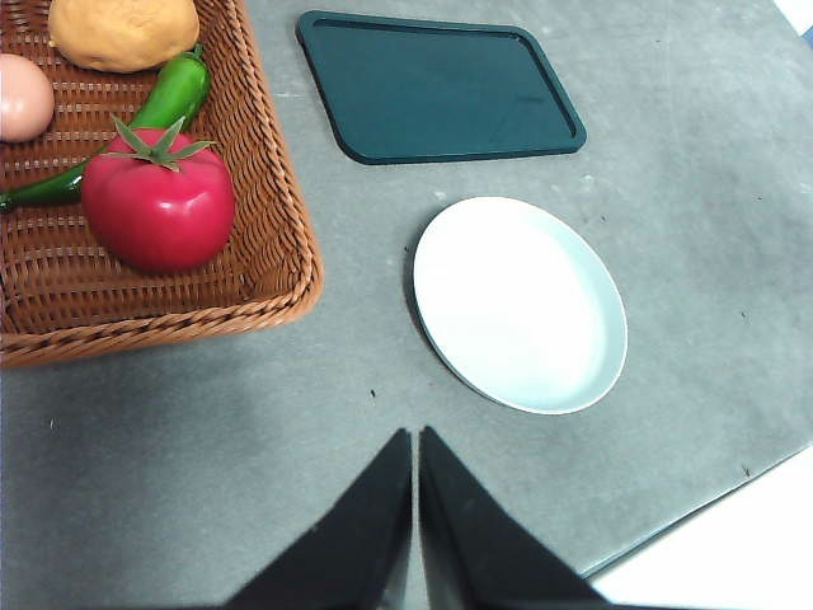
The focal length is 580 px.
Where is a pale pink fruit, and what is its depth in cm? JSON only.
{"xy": [24, 97], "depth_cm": 33.5}
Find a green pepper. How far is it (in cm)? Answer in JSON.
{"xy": [160, 103], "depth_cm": 37.3}
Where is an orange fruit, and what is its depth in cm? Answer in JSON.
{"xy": [123, 29], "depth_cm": 36.2}
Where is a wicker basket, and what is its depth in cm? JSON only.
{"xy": [275, 275], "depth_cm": 35.3}
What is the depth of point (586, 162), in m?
0.585
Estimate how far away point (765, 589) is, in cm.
43.4
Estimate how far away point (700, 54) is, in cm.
78.6
